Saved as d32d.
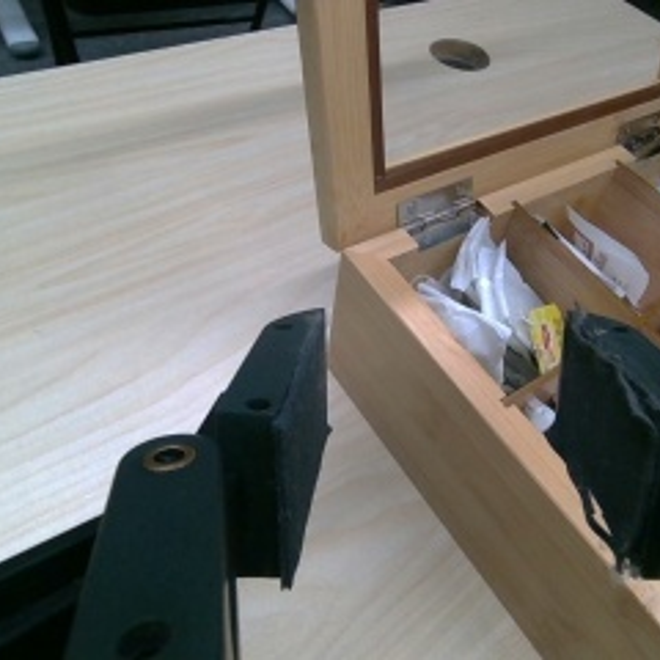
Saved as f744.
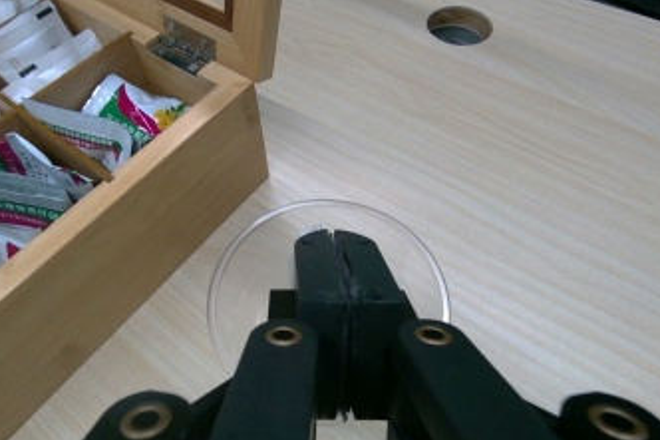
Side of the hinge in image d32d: right.
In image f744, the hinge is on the left.
